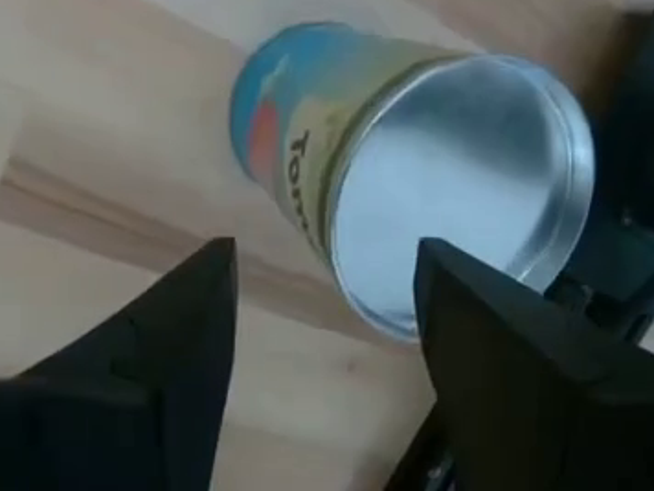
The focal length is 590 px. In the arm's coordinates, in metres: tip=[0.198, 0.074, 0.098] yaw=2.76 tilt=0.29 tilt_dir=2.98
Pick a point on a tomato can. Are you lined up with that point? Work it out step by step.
Tomato can: at (414, 170)
Where the gripper would land: (300, 222)
Error right in the picture ≈ 0.022 m
Error up in the picture ≈ 0.012 m
Picture right, in the arm's axes = (cos(yaw), sin(yaw)) = (cos(2.76), sin(2.76)) = (-0.928, 0.372)
Picture up, in the arm's axes = (-sin(yaw), cos(yaw)) = (-0.372, -0.928)
Move = error right · picture right + error up · picture up = 0.022 · (-0.928, 0.372) + 0.012 · (-0.372, -0.928) = (-0.025, -0.003) m
Goal = tip + move = (0.198, 0.074) + (-0.025, -0.003) = (0.173, 0.071) m
Length of the move = √((-0.025)² + (-0.003)²) = 0.025 m
Lined up (within 0.02 m)? 0.025 ≥ 0.02, so no
